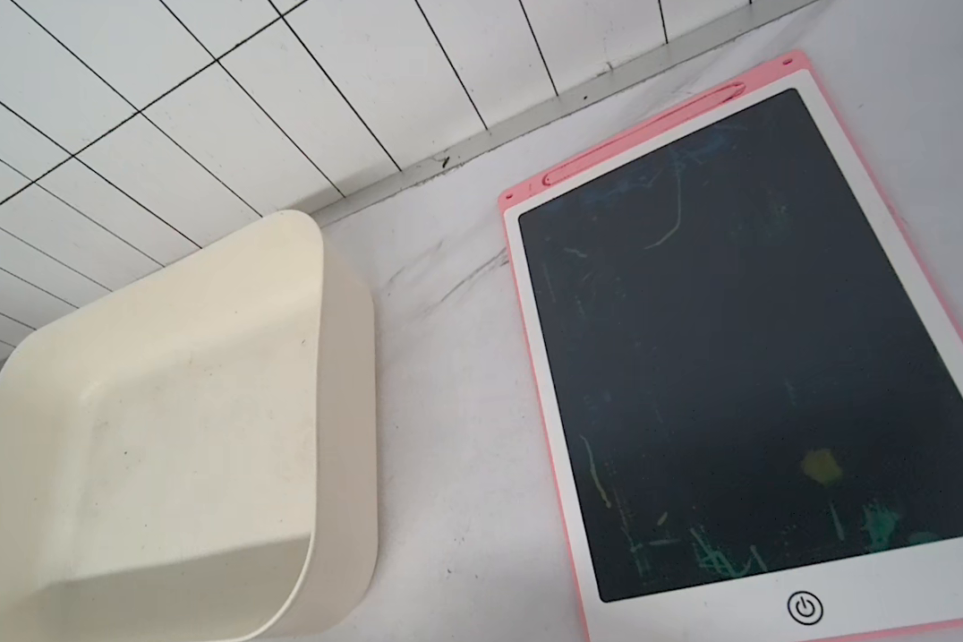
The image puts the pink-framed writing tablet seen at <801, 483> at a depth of 27.1 cm.
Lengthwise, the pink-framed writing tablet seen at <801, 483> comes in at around 28.2 cm.
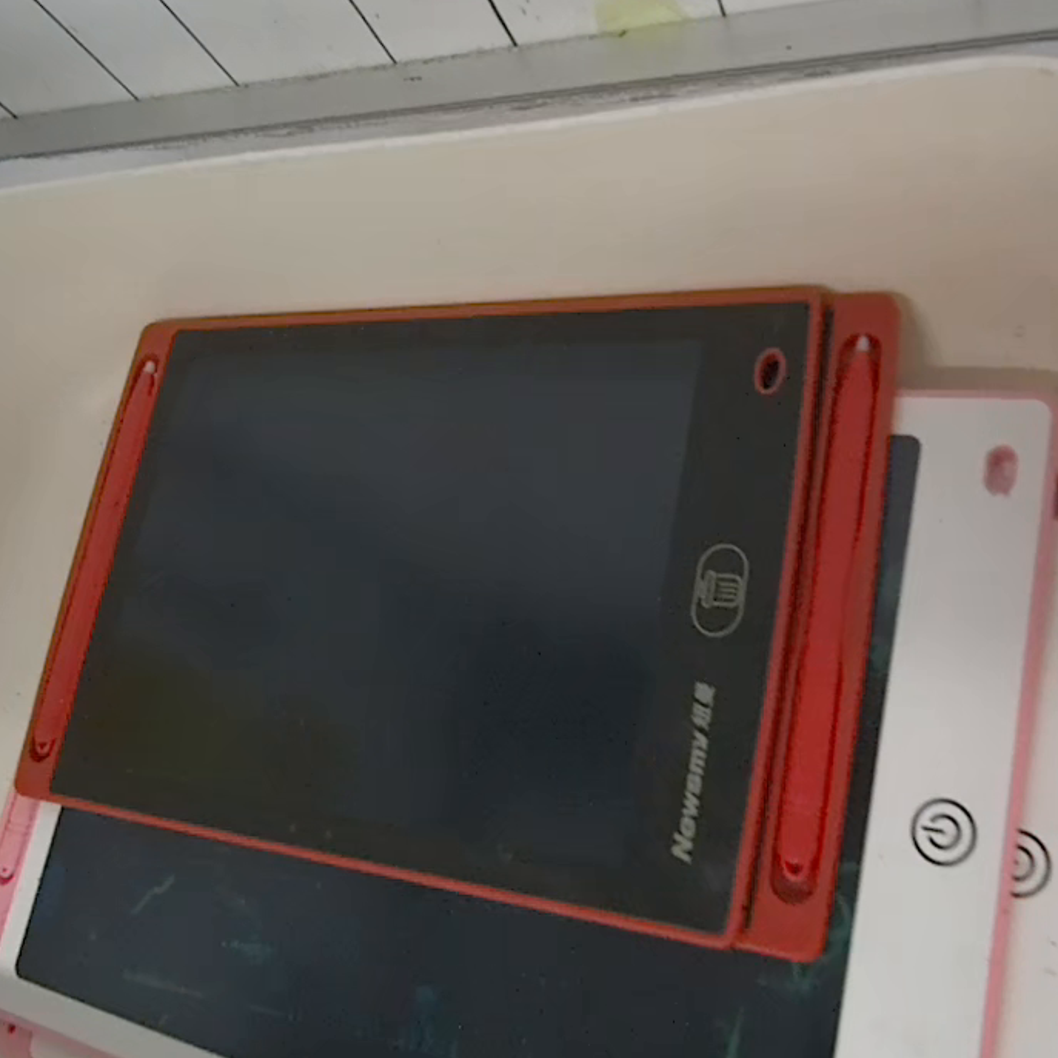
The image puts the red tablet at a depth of 26.8 cm.
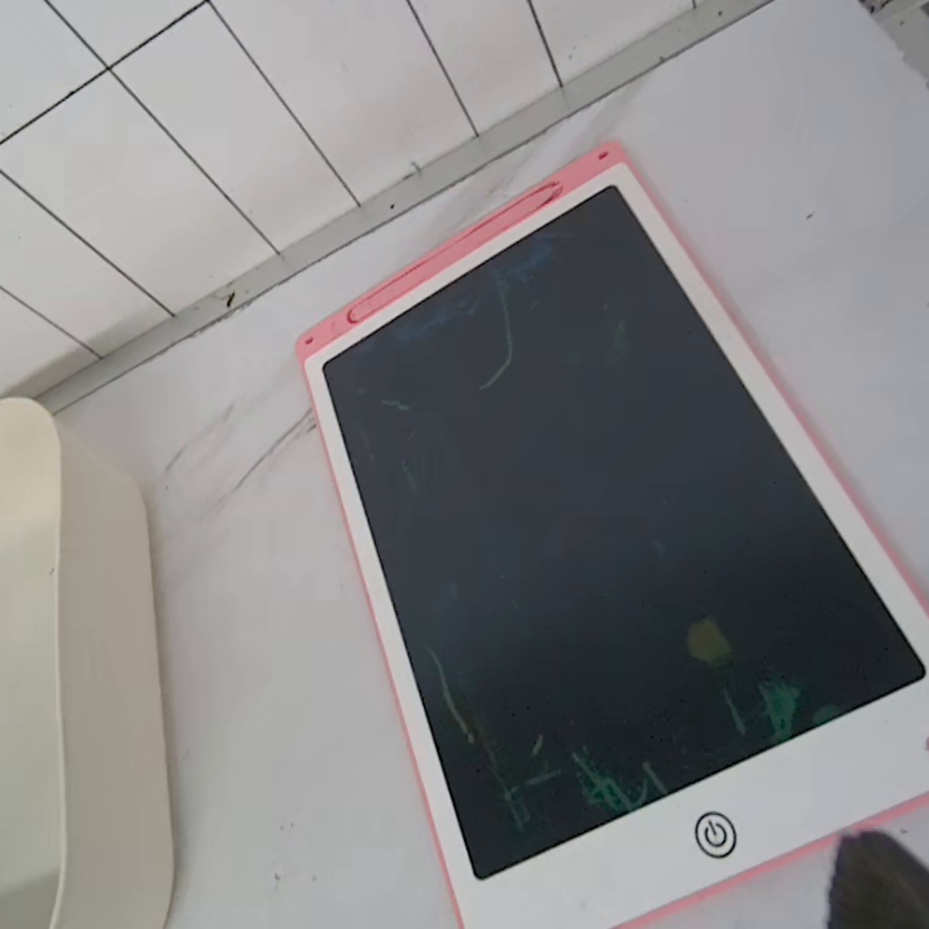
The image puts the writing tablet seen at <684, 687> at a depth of 31.0 cm.
